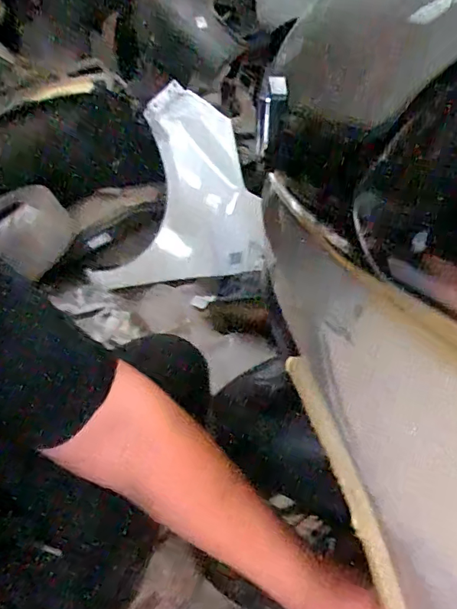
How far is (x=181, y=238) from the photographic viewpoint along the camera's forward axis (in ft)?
6.635

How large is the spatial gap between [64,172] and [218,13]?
984 mm

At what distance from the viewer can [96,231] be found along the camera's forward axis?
210.3cm

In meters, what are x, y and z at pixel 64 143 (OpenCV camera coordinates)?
(-0.745, -0.732, 2.122)

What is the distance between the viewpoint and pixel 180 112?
1.833 m

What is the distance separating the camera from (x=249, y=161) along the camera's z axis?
1.954m

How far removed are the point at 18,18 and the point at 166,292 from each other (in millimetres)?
1700

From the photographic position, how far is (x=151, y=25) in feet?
7.186

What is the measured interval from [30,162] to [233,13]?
1.136m

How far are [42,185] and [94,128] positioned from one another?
13.91 inches

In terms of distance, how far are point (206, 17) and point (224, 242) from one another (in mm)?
1040

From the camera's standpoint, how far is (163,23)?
218.3cm

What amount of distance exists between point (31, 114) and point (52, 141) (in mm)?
156

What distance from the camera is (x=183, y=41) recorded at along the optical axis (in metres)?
2.191

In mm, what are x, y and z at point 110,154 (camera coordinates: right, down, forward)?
(-533, -674, 2102)

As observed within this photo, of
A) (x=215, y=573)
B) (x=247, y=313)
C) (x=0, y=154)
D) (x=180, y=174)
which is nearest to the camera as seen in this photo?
(x=215, y=573)

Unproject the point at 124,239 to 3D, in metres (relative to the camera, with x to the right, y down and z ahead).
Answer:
(-0.465, -0.288, 2.081)

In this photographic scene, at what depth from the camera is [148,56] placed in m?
2.230

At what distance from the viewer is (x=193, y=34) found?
2163mm

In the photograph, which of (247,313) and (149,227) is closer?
(247,313)

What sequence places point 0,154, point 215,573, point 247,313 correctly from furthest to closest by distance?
point 0,154
point 247,313
point 215,573

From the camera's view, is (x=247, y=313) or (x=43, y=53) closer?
(x=247, y=313)

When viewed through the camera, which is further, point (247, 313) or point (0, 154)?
point (0, 154)
